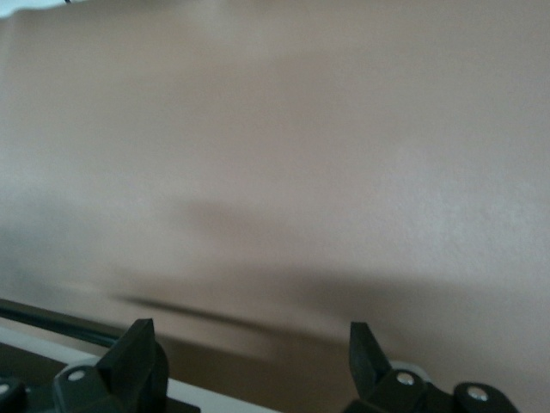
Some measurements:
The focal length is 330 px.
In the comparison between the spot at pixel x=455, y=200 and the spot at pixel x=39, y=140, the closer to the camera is the spot at pixel x=455, y=200.
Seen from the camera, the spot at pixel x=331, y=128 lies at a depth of 11.7 inches.
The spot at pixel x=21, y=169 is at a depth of 18.2 inches.
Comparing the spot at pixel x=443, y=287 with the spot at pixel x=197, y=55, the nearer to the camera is the spot at pixel x=443, y=287.
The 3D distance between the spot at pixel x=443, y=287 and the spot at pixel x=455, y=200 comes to 2.6 inches.
